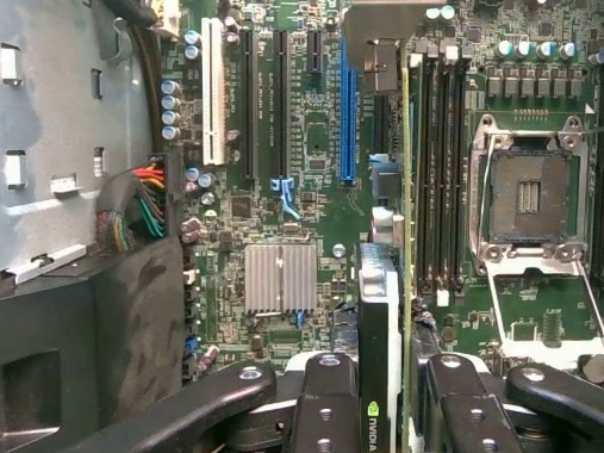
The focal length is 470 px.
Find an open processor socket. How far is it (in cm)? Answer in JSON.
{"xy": [529, 194], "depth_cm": 29.9}
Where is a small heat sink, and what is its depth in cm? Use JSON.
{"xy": [281, 277], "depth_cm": 29.6}
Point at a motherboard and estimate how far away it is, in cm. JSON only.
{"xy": [276, 211], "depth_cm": 29.6}
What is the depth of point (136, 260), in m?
0.217
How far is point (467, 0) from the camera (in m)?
0.288
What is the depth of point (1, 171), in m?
0.166
